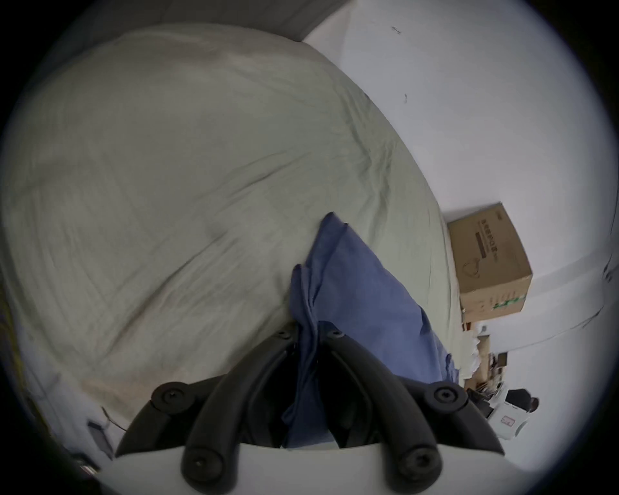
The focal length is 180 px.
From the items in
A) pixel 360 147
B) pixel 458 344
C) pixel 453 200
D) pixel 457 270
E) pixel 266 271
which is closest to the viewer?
pixel 266 271

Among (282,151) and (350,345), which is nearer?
(350,345)

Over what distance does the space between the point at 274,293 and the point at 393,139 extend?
0.76 metres

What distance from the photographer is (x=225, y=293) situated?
93 millimetres

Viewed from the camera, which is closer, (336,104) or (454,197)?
(336,104)

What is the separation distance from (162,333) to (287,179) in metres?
0.14

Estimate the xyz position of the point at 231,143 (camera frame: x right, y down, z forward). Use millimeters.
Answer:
(-62, -83, 121)

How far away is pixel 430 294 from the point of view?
13.62 inches

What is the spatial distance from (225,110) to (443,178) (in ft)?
4.11

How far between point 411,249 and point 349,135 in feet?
0.79

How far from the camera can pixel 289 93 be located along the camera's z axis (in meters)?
0.20

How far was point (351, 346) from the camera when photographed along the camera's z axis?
0.250 feet

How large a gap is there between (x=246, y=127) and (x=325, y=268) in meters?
0.14

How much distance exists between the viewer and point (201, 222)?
95mm

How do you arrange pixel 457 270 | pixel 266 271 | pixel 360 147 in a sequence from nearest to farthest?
pixel 266 271
pixel 360 147
pixel 457 270

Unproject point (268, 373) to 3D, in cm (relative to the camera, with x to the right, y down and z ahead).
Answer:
(-1.6, 5.0, 6.1)

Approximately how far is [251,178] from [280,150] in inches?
2.09

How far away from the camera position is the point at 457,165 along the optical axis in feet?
2.63

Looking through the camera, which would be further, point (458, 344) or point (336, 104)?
point (458, 344)

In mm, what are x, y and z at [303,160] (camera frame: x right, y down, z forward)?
(-6, -90, 173)

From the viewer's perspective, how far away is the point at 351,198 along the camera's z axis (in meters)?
0.21

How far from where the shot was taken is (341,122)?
0.29 metres

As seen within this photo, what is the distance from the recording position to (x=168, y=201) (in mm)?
83
